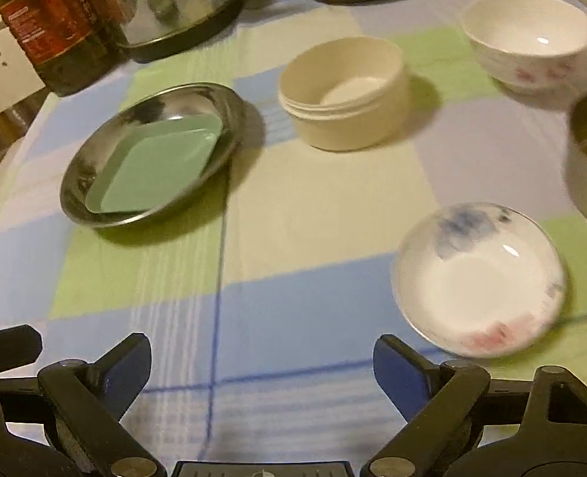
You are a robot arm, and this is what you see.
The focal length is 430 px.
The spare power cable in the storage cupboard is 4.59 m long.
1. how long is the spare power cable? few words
4.59 m long
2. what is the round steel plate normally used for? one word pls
Serving
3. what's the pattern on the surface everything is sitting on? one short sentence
It's a checked pattern in blue, green and pale tones.
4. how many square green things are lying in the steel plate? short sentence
There is one green square in the steel plate.
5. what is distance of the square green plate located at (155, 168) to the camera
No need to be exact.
18 in
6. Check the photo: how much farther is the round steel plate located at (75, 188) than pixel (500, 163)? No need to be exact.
5 in
